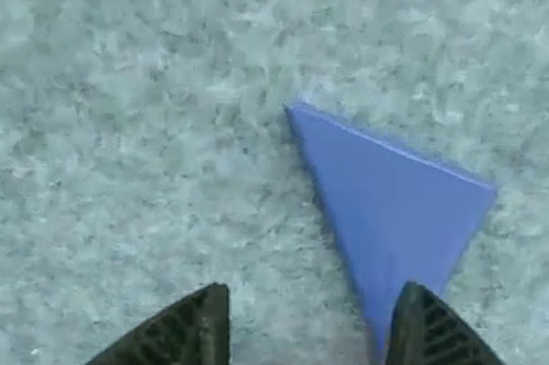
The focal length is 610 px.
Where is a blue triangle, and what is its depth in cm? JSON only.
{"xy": [404, 210], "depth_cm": 12.4}
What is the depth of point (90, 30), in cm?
12.5
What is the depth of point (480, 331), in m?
0.142
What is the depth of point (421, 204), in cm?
12.4
